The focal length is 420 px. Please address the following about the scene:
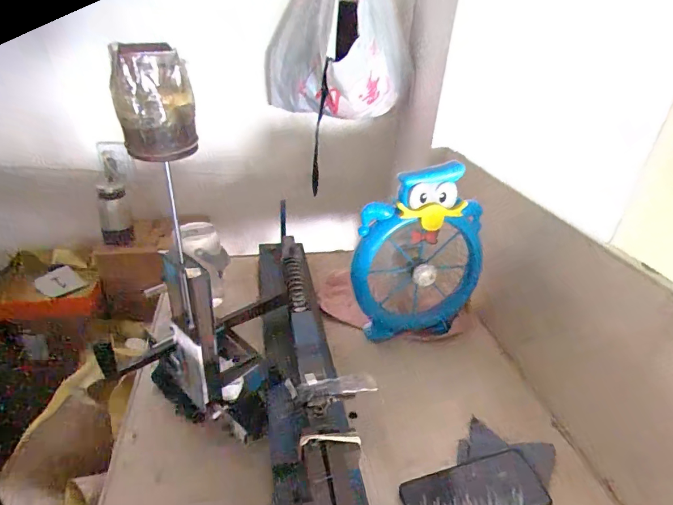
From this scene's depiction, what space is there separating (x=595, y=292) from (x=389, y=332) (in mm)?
335

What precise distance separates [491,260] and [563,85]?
0.707 meters

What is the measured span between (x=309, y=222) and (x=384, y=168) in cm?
35.6

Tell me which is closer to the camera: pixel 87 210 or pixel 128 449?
pixel 128 449

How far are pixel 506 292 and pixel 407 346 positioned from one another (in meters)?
0.197

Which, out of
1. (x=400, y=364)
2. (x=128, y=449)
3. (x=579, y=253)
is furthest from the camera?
(x=400, y=364)

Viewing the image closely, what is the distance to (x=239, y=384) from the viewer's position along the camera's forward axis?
53.3 cm

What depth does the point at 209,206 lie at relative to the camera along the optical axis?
1525 millimetres

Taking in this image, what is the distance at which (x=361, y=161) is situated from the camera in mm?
1374

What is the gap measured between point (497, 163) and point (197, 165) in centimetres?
90.7

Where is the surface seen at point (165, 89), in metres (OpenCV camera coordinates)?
(-0.136, -0.130, 0.334)

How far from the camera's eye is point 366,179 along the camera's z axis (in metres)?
1.440

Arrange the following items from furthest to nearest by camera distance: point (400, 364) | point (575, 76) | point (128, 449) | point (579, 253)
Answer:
1. point (575, 76)
2. point (400, 364)
3. point (579, 253)
4. point (128, 449)

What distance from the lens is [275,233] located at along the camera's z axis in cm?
165.4

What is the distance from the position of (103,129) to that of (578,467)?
1267 millimetres

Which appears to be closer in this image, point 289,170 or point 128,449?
point 128,449

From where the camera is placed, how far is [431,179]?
0.648 meters

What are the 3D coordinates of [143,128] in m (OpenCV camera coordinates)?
(-0.157, -0.100, 0.340)

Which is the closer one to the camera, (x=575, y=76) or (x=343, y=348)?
(x=343, y=348)

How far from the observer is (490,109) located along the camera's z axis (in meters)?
1.073

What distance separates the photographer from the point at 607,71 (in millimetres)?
1215

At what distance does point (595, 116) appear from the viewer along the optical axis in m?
1.241

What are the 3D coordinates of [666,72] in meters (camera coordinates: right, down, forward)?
(0.999, -0.545, 1.271)
